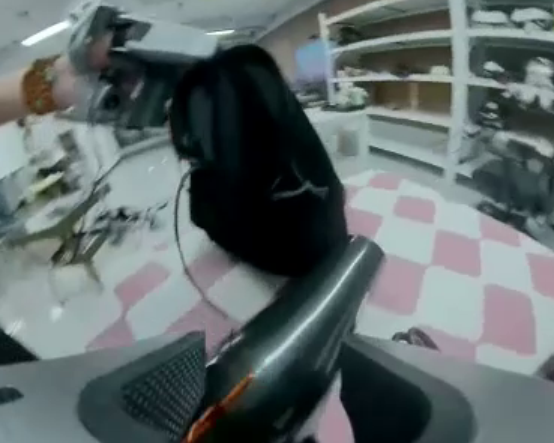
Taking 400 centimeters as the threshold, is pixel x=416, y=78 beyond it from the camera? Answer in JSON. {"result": false}
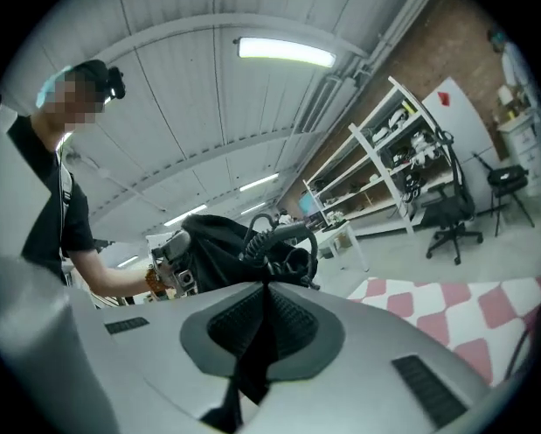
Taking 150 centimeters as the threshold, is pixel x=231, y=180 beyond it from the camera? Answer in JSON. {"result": true}
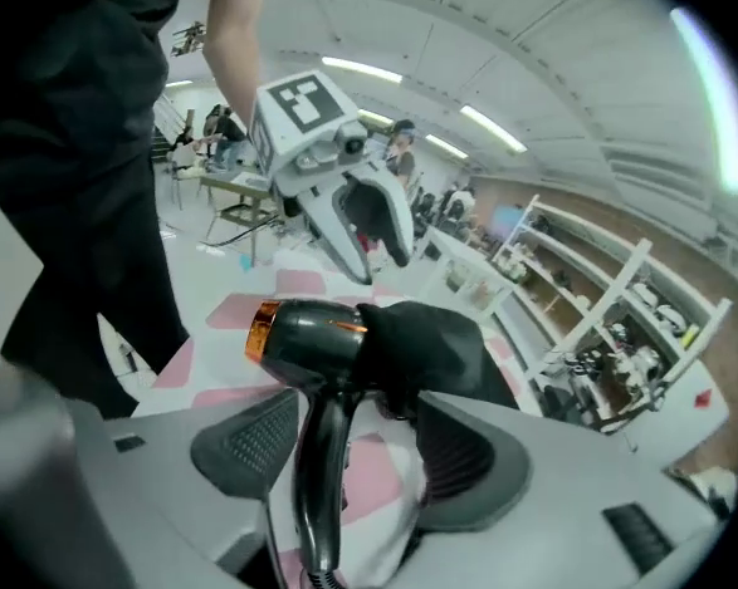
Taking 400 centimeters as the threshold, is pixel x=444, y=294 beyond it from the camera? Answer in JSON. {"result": false}
